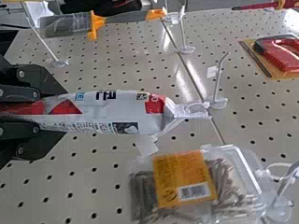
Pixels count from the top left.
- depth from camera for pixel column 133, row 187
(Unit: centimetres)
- 16.6 cm
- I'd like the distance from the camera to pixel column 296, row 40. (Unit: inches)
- 12.6 in
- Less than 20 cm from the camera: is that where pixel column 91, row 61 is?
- no
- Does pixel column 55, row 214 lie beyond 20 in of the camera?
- no
